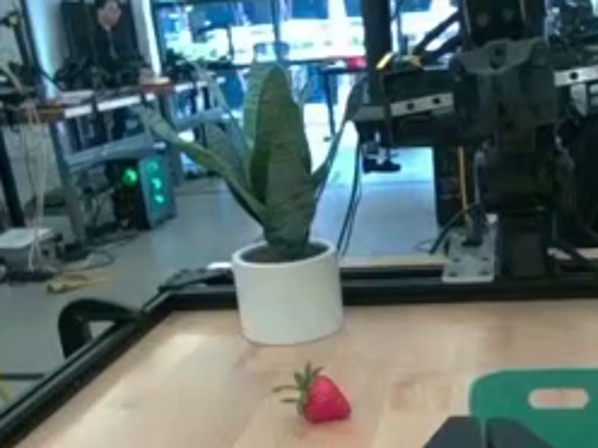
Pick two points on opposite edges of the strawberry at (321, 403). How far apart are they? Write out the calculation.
True size ~ 4.2 cm
Edges: (294, 377), (337, 419)
Size in the image = sqrt((337 - 294)**2 + (419 - 377)**2) = 60 px
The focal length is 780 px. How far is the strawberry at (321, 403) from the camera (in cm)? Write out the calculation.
Distance = focal length * true size / size in the image = 780 * 4.2 / 60 = 54.6 cm
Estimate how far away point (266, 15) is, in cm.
464.7
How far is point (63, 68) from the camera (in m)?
4.471
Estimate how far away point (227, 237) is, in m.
4.442
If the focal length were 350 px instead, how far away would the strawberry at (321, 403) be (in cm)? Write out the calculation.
Distance = focal length * true size / size in the image = 350 * 4.2 / 60 = 24.5 cm
